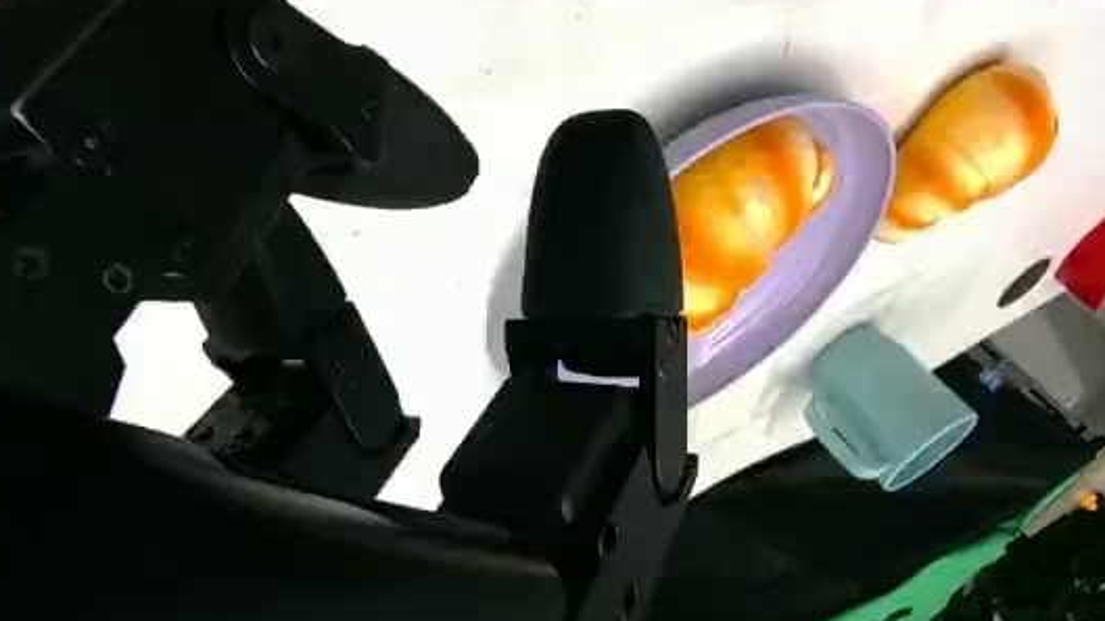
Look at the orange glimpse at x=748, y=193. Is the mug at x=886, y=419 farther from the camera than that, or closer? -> farther
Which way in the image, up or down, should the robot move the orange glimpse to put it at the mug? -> down
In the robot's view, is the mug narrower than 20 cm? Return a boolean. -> true
